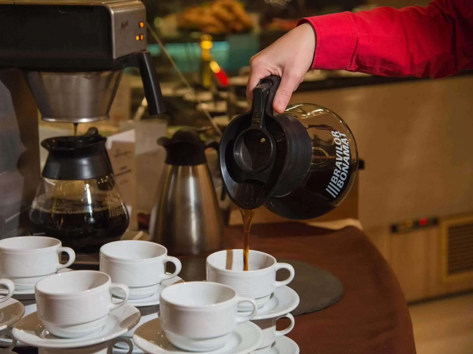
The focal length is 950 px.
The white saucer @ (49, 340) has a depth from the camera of 109 cm.
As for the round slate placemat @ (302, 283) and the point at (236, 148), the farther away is the round slate placemat @ (302, 283).
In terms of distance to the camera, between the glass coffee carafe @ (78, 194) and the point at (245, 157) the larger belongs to the glass coffee carafe @ (78, 194).
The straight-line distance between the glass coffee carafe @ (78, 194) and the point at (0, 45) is 26 cm.
